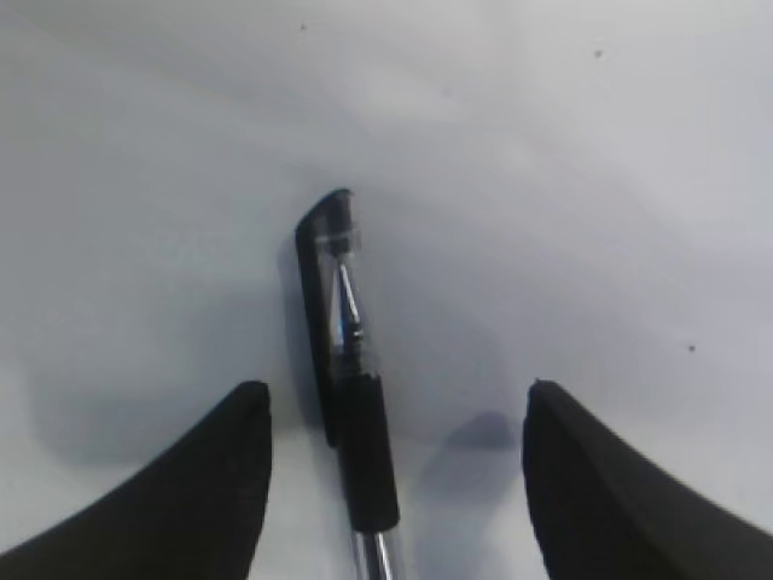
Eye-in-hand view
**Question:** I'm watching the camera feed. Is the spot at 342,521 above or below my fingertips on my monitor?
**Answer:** below

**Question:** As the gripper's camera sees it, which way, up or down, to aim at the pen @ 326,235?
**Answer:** up

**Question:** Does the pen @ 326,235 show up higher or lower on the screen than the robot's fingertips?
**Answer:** higher

